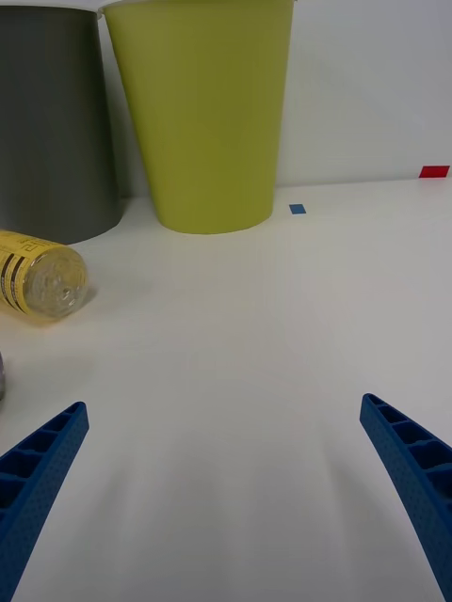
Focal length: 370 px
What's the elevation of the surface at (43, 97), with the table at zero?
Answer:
15.7 centimeters
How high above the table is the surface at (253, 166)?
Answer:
7.4 centimeters
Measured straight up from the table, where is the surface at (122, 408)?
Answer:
0.0 centimeters
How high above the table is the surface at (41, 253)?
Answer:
6.4 centimeters
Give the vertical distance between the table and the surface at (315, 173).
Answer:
1.7 centimeters
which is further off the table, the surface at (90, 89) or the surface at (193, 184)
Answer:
The surface at (90, 89)
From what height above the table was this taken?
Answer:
17.9 centimeters
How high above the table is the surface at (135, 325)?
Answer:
0.0 centimeters
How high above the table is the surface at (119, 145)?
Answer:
8.1 centimeters
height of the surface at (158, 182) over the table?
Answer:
5.9 centimeters
